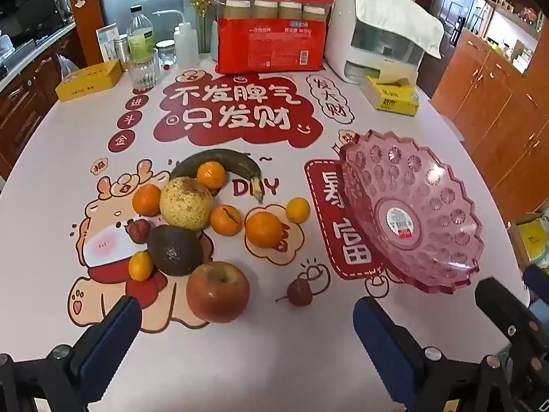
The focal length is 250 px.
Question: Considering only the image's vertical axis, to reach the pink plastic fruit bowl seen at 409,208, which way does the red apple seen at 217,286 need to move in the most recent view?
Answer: up

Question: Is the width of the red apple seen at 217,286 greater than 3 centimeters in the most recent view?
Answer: Yep

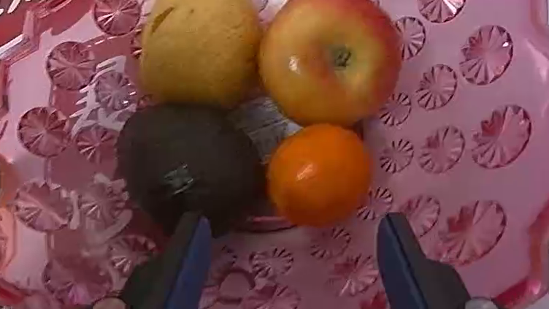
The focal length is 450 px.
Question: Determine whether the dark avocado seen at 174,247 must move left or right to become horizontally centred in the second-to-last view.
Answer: right

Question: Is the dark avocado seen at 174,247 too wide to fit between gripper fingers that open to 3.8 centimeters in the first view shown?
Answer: Yep

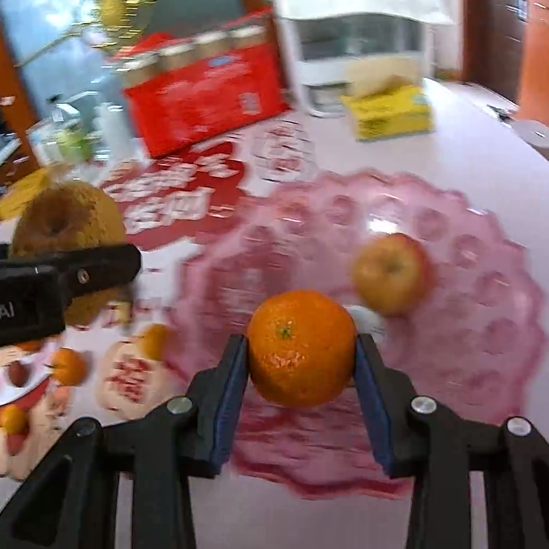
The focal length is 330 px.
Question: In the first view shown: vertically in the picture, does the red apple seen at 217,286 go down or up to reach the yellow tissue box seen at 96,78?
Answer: up

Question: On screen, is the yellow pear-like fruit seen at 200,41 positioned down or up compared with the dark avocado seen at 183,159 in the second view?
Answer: up

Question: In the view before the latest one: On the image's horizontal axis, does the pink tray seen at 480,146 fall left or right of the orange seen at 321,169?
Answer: right

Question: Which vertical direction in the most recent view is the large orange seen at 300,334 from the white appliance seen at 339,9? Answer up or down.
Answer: down

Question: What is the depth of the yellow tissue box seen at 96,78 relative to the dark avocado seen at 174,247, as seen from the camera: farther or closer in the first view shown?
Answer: farther

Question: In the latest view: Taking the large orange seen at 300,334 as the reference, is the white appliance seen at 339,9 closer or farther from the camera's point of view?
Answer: farther

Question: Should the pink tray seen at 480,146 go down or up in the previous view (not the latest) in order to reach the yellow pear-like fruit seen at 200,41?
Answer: up

